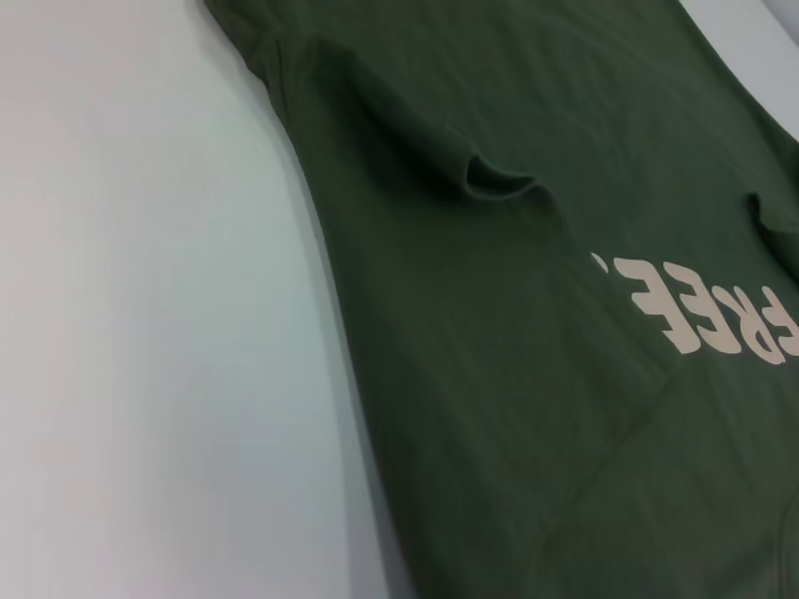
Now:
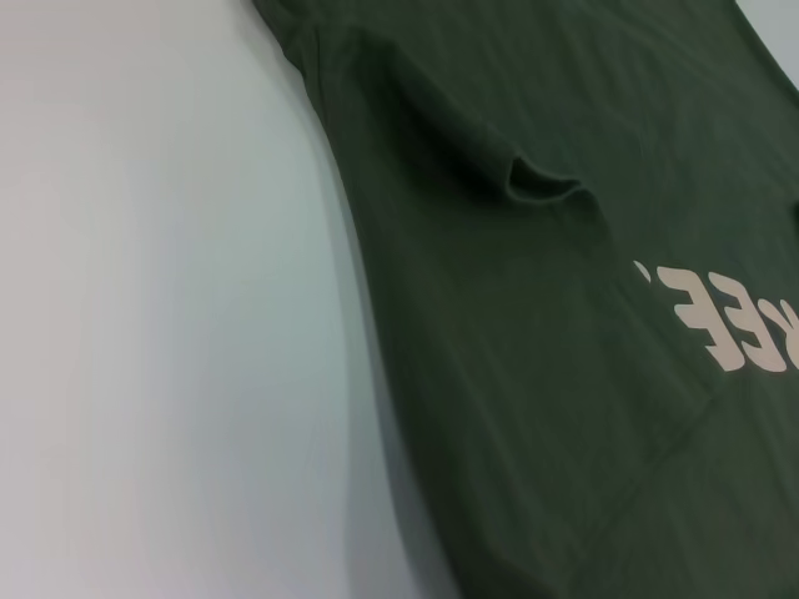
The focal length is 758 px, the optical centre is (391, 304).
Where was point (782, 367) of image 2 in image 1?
[737, 349]
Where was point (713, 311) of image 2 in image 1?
[669, 298]
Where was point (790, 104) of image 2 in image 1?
[739, 101]
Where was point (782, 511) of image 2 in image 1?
[741, 482]
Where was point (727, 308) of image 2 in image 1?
[682, 295]
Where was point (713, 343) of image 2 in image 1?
[669, 328]
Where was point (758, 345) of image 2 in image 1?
[713, 328]
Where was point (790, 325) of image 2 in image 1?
[744, 309]
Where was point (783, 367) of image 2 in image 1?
[738, 349]
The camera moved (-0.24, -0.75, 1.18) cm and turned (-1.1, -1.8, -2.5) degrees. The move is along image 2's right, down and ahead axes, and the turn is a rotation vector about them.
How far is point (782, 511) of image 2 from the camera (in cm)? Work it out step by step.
Same point in image 1: (741, 482)
Lens distortion: small
With the camera's turn undone = (741, 482) rotated by (1.1, 1.8, 2.5) degrees = (761, 485)
Shift in y = 485 − 511 = -26 px
Pixels from centre = 485 − 304 = 181 px
Depth = (focal length × move down − pixels from centre × move ahead) ÷ shift = (758 × (-0.75) − 181 × 1.18) ÷ (-26) = (-568.5 − 213.58) ÷ (-26) = -782.08 ÷ (-26) = 30.1 cm
